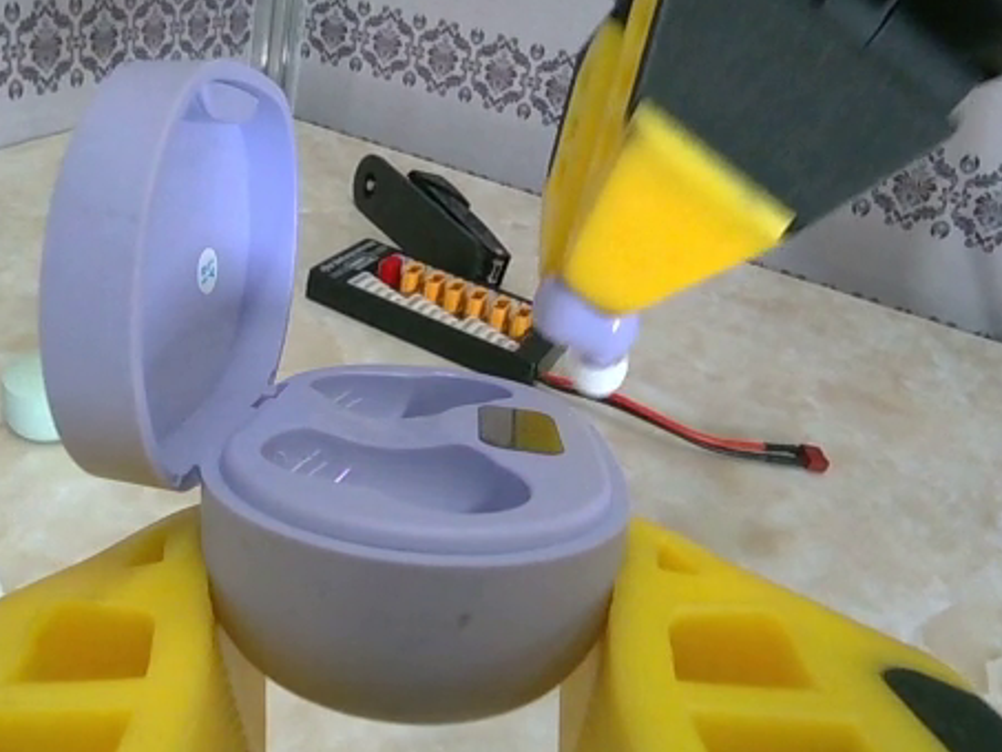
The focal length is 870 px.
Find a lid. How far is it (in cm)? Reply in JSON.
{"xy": [184, 257], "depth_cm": 9.4}
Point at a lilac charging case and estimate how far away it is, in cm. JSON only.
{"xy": [414, 525], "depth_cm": 6.5}
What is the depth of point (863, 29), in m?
0.151
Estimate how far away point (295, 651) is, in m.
0.068
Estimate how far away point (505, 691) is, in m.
0.069
